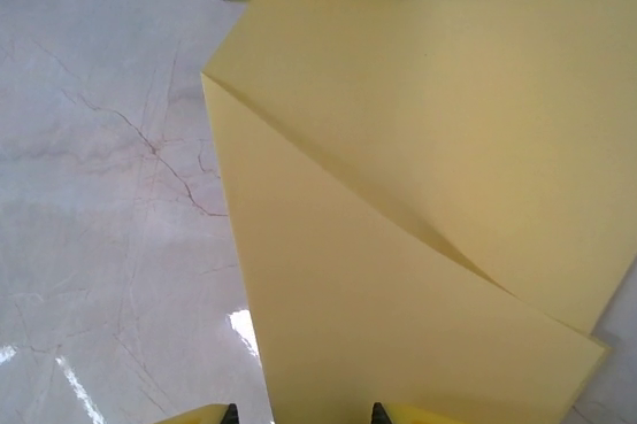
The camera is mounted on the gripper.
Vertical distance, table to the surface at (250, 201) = 17 mm
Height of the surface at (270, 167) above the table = 17 mm
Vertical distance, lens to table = 108 mm
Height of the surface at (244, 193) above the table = 17 mm
